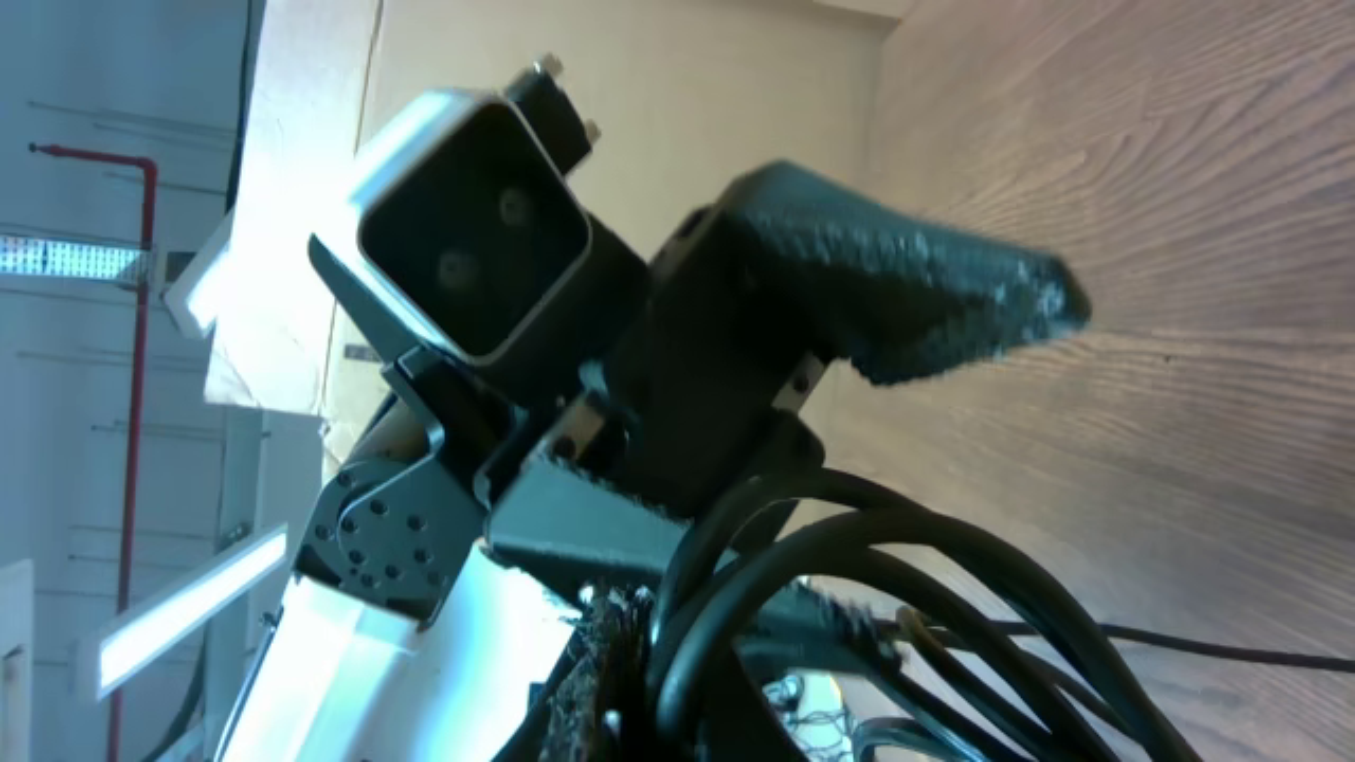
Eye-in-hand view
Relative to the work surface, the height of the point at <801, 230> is 0.255 meters.
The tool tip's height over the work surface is 0.280 meters.
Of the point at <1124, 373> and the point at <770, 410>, the point at <1124, 373> is lower.
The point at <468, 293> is 0.324 meters above the work surface.
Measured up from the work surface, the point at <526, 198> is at 0.315 meters.
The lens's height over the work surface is 0.291 meters.
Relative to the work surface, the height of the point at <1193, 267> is 0.000 meters.
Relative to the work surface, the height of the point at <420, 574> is 0.354 meters.
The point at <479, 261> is 0.323 meters above the work surface.
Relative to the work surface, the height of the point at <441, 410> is 0.352 meters.
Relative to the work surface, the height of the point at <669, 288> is 0.282 meters.
